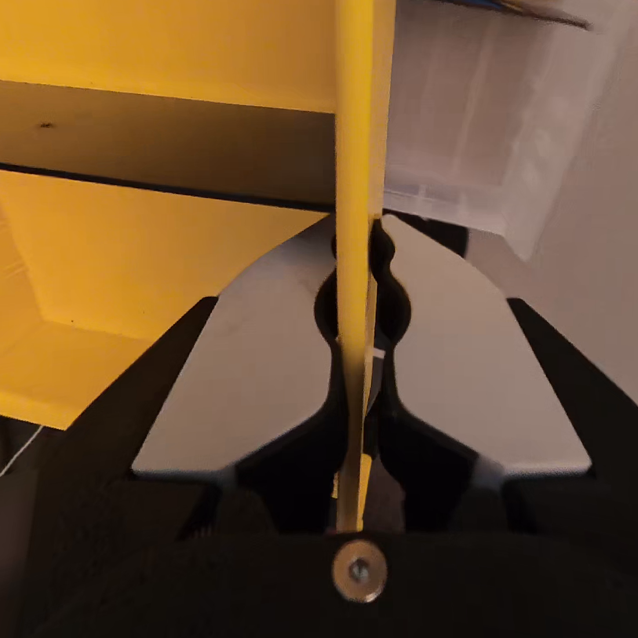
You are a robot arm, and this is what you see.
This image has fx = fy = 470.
**Where along the depth axis is the spot at pixel [218, 277], counting from the camera?**
21.4cm

**Where along the depth axis is the spot at pixel [556, 348], counting from the camera?**
8.2cm

**Where along the depth axis is the spot at pixel [295, 117], counting from the camera?**
15.4cm

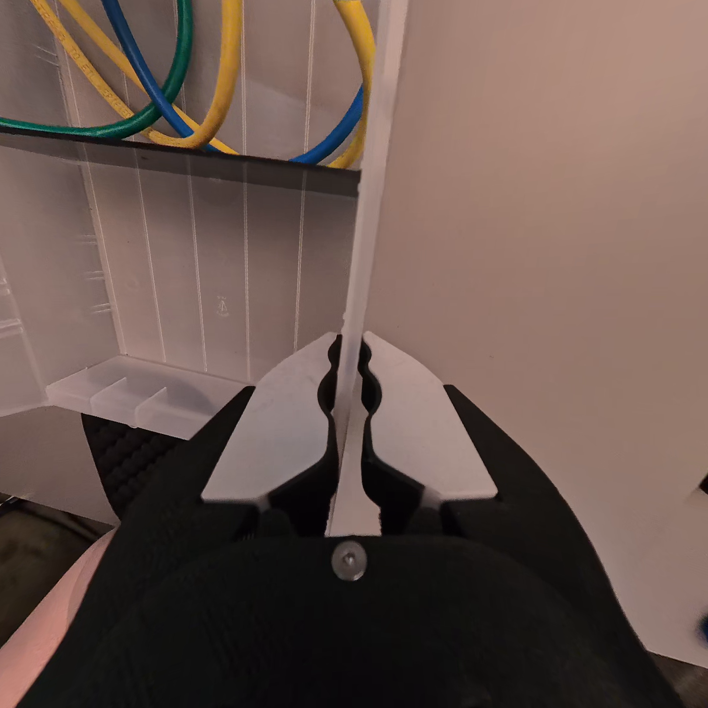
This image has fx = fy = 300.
**Where along the depth axis is the spot at pixel [492, 58], counting from the camera?**
12.9cm

**Where along the depth axis is the spot at pixel [549, 351], counting from the camera?**
17.1cm

**Where along the depth axis is the spot at pixel [17, 475], counting from the camera?**
33.2cm

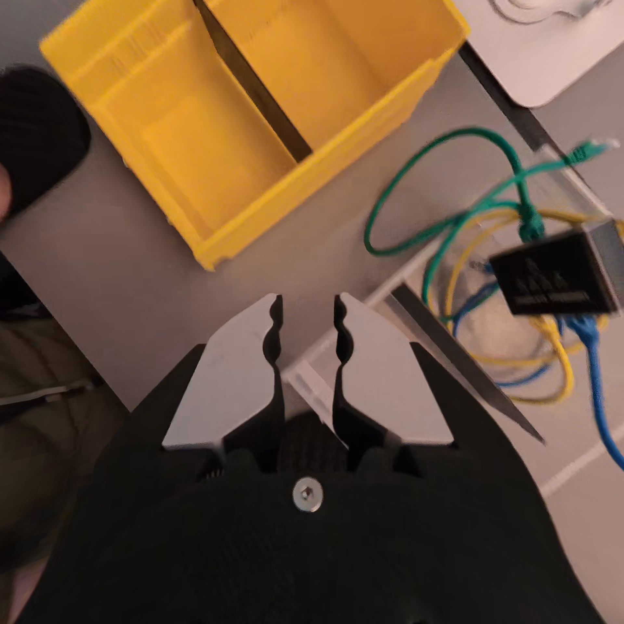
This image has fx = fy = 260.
**Where along the depth axis is the spot at pixel [530, 144], counting from the camera?**
29.8cm

**Where along the depth axis is the spot at pixel [578, 86], counting from the camera?**
29.3cm

**Where along the depth axis is the spot at pixel [602, 474], counting from the camera?**
31.2cm

